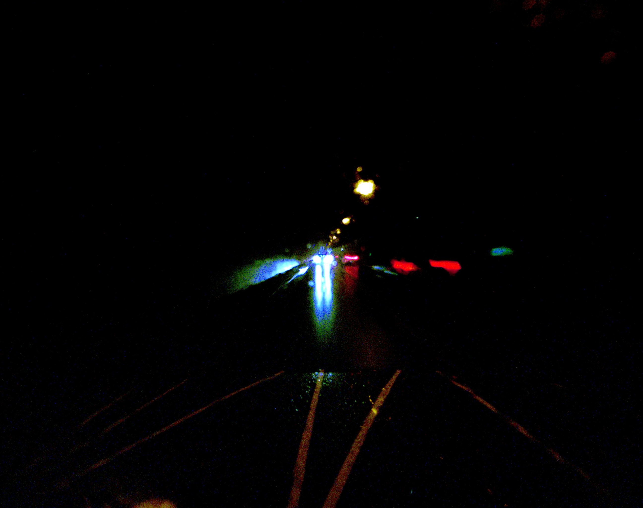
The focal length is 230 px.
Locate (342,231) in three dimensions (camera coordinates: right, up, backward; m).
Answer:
(3.15, 4.03, -36.34)

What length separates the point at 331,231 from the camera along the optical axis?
3468 centimetres

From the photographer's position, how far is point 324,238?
171 feet

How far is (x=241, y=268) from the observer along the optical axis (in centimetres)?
928

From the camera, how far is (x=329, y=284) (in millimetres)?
12080

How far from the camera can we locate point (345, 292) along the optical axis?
9645mm

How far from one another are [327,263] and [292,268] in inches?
603

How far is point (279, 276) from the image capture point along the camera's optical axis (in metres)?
15.8

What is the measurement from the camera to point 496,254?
9147mm

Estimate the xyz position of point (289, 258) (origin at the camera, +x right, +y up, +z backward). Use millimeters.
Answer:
(-3265, -145, -21977)

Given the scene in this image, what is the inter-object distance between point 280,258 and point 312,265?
15.7m

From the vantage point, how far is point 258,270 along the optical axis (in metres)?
11.5

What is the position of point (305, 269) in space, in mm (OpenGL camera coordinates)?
(-1831, -1445, -24819)

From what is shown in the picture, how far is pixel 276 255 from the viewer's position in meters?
16.4

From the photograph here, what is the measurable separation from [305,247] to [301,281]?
1090 inches
